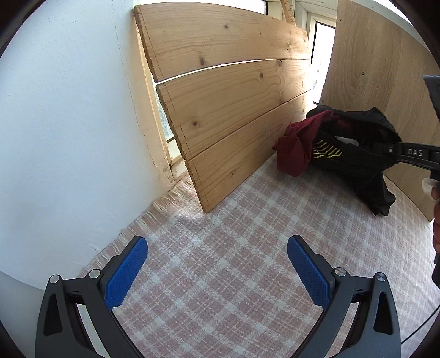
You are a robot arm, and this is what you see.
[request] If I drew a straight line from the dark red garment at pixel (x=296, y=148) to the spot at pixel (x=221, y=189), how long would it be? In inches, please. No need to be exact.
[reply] Approx. 5 in.
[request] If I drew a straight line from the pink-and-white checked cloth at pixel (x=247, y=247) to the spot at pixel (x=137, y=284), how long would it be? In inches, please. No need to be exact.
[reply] Approx. 6 in.
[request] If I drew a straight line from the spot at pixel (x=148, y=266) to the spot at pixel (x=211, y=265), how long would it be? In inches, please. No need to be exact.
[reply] Approx. 3 in.
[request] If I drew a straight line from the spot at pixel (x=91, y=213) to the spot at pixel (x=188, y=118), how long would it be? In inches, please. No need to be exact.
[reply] Approx. 6 in.
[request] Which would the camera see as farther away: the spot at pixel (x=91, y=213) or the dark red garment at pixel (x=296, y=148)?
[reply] The dark red garment at pixel (x=296, y=148).
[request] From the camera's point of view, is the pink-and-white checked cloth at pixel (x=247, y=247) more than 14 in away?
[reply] No.
